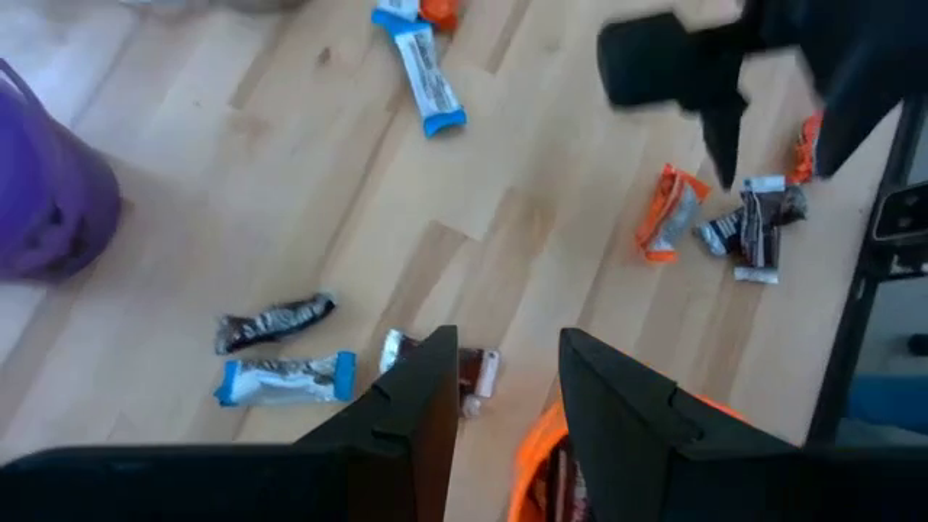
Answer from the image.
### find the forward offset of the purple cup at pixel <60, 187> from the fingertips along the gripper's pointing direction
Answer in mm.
174

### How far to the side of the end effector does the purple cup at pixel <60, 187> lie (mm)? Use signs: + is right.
-250

